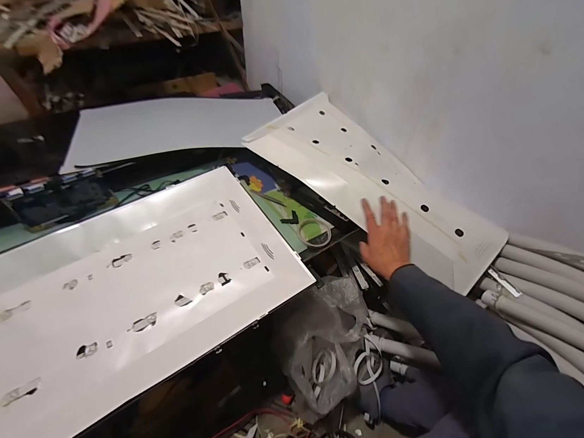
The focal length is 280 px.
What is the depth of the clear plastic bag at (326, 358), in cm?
69.4
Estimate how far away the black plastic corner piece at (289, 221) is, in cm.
74.2
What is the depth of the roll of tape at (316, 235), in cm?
71.9
